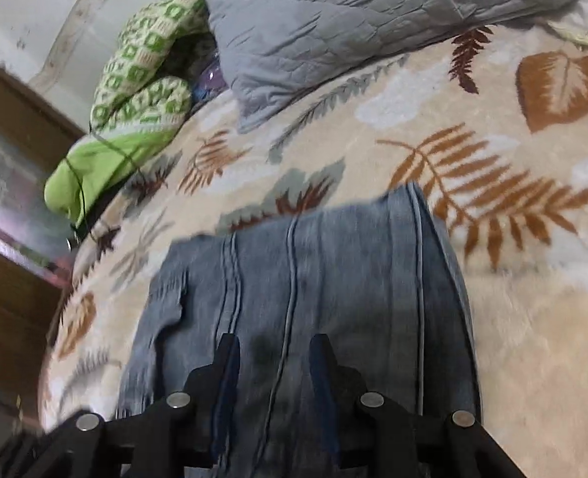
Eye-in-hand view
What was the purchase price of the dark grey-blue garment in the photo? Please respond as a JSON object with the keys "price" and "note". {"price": null, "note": "The purchase price cannot be determined from the photo."}
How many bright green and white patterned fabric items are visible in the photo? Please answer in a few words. One item
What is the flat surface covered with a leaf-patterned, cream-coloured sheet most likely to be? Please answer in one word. Bed
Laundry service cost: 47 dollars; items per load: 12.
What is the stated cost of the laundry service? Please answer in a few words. 47 dollars
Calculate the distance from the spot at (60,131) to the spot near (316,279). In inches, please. 51.0 in
